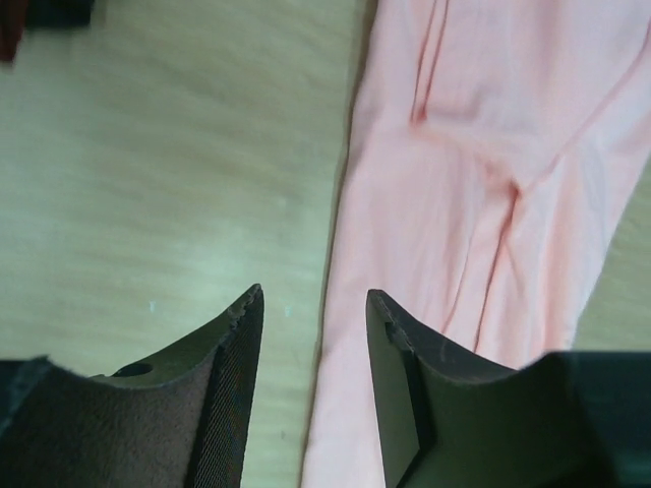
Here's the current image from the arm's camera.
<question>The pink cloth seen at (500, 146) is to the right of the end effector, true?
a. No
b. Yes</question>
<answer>b</answer>
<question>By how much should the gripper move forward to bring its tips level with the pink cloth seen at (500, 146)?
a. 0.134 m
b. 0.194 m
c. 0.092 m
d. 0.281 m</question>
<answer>a</answer>
